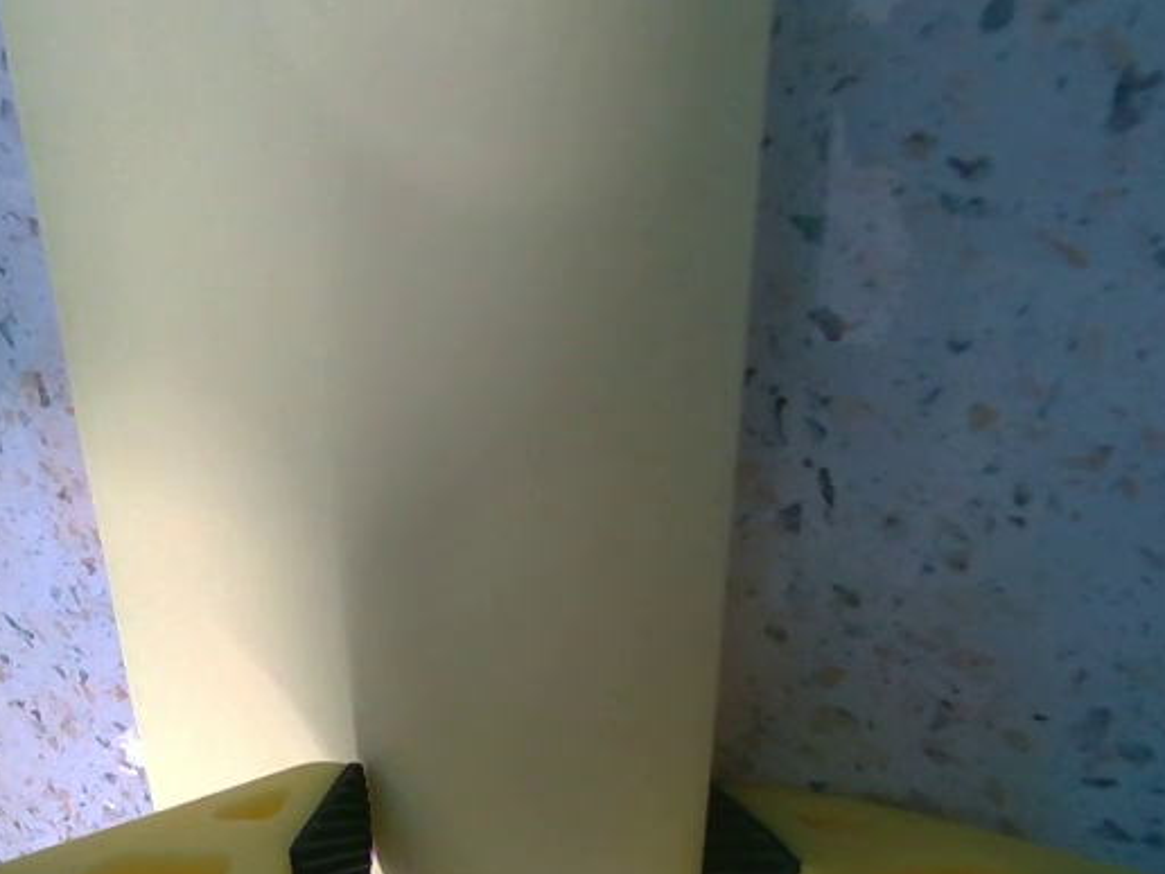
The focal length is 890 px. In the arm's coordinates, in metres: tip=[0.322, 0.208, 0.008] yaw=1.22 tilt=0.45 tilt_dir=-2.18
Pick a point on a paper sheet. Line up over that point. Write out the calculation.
Paper sheet: at (398, 195)
Spot straight below the gripper: (542, 805)
Gap right in the picture ~ -0.011 m
Gap up in the picture ~ 0.061 m
Picture right, in the arm's axes = (cos(yaw), sin(yaw)) = (cos(1.22), sin(1.22)) = (0.344, 0.939)
Picture up, in the arm's axes = (-sin(yaw), cos(yaw)) = (-0.939, 0.344)
Move = gap right * picture right + gap up * picture up = -0.011 * (0.344, 0.939) + 0.061 * (-0.939, 0.344) = (-0.061, 0.011) m
Goal = tip + move = (0.322, 0.208) + (-0.061, 0.011) = (0.261, 0.219) m
Length of the move = sqrt((-0.061)**2 + 0.011**2) = 0.062 m
Lined up before moving (within 0.02 m)? 0.062 >= 0.02, so no
